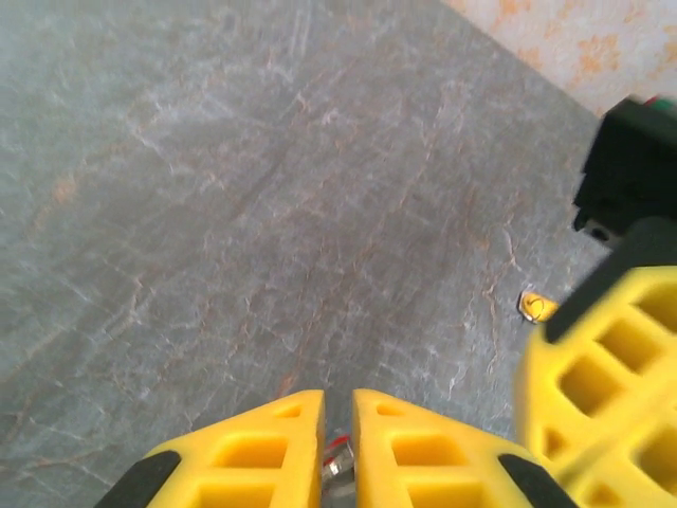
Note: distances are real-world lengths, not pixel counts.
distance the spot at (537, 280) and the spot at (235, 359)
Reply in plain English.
The distance from the spot at (537, 280) to the spot at (235, 359) is 237 mm.
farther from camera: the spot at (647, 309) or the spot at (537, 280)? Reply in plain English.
Ranking the spot at (647, 309) and the spot at (537, 280) by depth, the farther comes out as the spot at (537, 280).
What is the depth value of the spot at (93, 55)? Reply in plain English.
Looking through the camera, the spot at (93, 55) is about 306 mm away.
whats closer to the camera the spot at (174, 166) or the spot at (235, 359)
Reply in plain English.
Between the spot at (174, 166) and the spot at (235, 359), the one closer to the camera is the spot at (235, 359).
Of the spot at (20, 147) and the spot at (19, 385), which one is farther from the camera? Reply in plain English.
Between the spot at (19, 385) and the spot at (20, 147), the object deeper in the scene is the spot at (20, 147).
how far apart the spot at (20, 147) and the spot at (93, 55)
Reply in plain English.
The distance separating the spot at (20, 147) and the spot at (93, 55) is roughly 105 mm.
